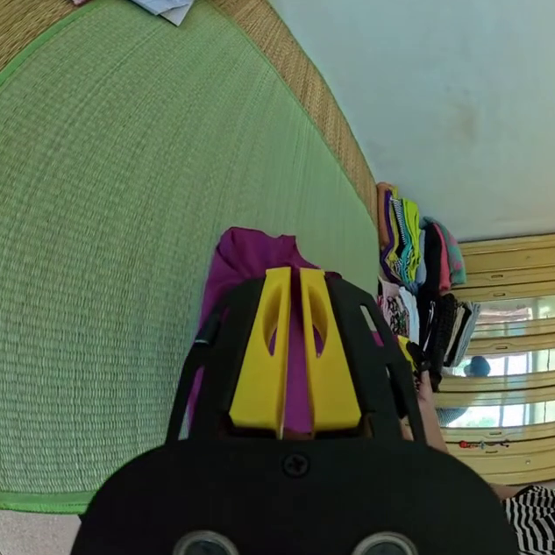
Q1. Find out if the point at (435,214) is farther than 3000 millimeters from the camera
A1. nope

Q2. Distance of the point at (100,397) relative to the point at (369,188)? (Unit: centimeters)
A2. 140.4 centimeters

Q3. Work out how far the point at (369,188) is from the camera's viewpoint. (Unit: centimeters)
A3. 125.1 centimeters

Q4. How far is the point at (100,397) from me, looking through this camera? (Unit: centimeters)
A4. 20.3 centimeters

